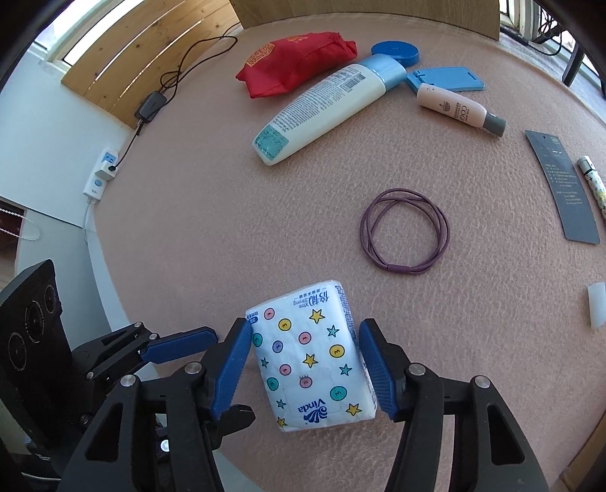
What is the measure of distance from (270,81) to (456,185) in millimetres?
187

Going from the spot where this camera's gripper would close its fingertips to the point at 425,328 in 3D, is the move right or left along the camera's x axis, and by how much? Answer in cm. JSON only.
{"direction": "right", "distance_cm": 6.6}

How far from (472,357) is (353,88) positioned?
0.195 m

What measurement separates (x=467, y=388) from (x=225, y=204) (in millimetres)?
203

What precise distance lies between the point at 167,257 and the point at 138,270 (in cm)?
6.5

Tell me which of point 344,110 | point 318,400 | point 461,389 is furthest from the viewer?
point 344,110

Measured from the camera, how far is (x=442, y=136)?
0.421 feet

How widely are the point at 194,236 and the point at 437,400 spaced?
209mm

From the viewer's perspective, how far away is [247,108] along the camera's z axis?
21.3 centimetres

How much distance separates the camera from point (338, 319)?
10.7cm

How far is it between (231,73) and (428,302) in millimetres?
394

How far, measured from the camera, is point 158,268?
20.7cm

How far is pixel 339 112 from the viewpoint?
14.4 cm

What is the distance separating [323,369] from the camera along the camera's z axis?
0.103 meters

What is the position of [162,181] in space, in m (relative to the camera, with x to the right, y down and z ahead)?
(-0.179, -0.104, 0.244)

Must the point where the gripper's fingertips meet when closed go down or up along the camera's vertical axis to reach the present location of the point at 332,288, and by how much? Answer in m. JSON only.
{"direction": "up", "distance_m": 0.024}

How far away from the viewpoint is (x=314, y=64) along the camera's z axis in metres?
0.162

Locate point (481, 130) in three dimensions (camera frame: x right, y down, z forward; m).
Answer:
(0.134, -0.101, 0.116)

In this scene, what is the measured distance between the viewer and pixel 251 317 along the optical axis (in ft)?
0.400

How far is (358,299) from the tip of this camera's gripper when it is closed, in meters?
0.034

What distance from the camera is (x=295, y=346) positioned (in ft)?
0.358

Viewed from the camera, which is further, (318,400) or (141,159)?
(141,159)

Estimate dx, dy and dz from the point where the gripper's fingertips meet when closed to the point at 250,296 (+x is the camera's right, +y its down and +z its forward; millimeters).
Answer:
(-38, -13, 29)

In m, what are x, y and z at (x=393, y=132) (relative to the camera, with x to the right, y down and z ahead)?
(0.066, -0.096, 0.143)

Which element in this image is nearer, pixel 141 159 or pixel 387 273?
pixel 387 273

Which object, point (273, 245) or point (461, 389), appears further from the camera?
point (273, 245)

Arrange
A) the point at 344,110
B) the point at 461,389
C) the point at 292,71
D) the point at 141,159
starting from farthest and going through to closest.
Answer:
the point at 141,159 → the point at 292,71 → the point at 344,110 → the point at 461,389
